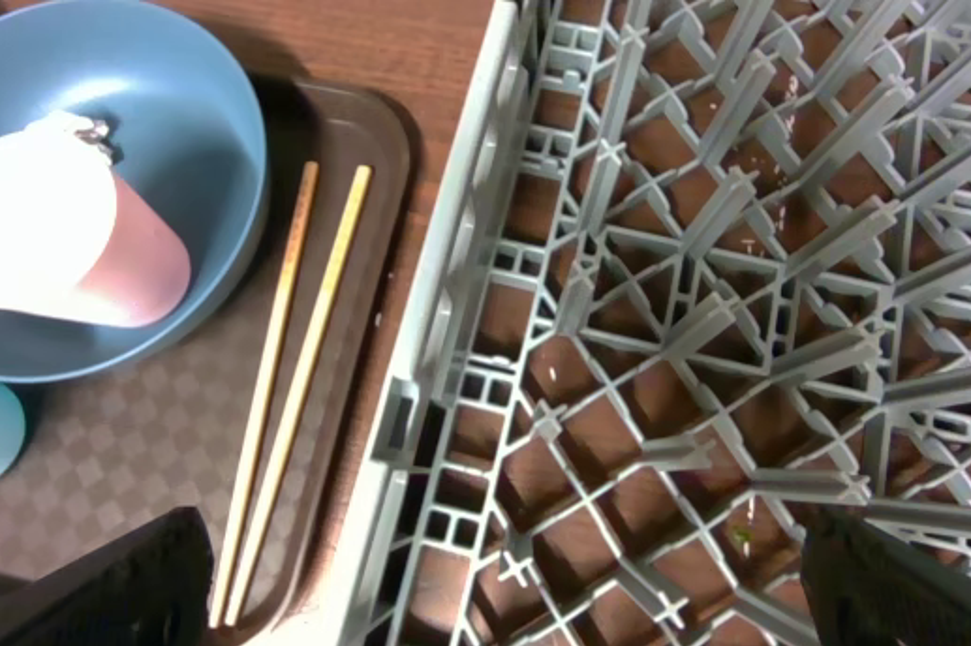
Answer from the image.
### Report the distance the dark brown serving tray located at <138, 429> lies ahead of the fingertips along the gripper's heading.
~7.5 inches

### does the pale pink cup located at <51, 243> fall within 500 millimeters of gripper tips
Yep

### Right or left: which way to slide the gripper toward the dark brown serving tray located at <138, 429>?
Left

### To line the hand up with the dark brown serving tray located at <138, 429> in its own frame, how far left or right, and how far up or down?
Left: 7.3 inches, down: 4.0 inches

